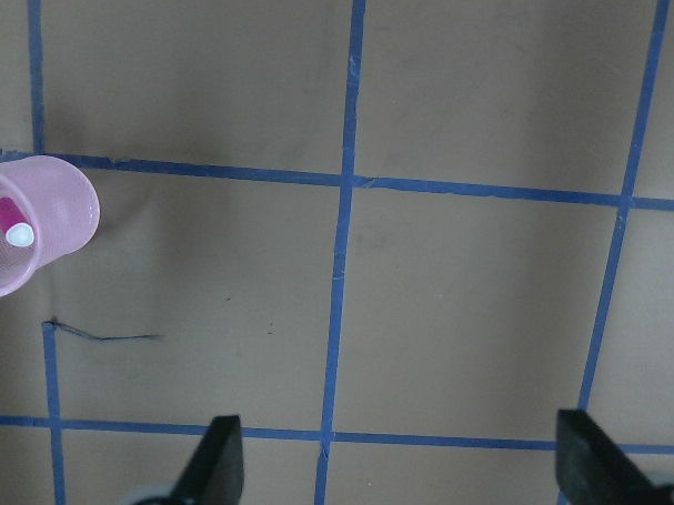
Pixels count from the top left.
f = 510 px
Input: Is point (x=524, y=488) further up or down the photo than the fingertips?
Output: down
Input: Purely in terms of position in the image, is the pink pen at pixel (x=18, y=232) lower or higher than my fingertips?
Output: higher
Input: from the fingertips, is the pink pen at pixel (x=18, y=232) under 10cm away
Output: no
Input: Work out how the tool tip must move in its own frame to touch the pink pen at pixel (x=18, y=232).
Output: 21.6cm left, 4.8cm up, 15.2cm forward
